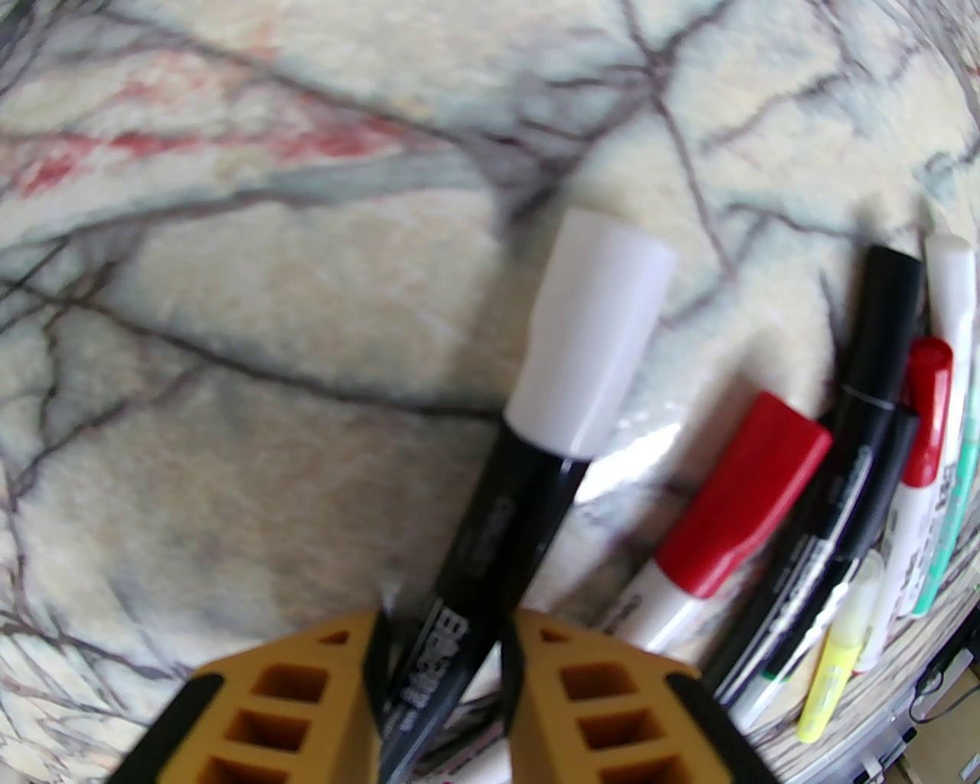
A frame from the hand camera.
Prompt: After rotating this photo by 180 degrees, is the white cap at (607, 276) to the left or right of the red cap at (777, 450)?
Response: right

Prompt: Filling the blank in 'the red cap at (777, 450) is to the ___ of the white cap at (607, 276)', which word makes it false, right or left?
Response: left

